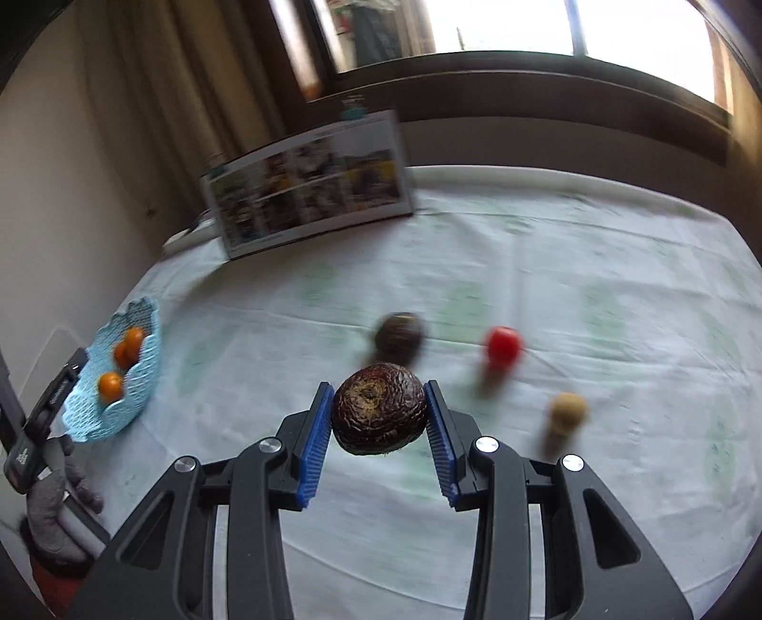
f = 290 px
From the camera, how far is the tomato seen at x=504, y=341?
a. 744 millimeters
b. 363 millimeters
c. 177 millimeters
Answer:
c.
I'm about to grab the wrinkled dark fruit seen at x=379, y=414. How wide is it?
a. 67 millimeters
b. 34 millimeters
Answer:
b.
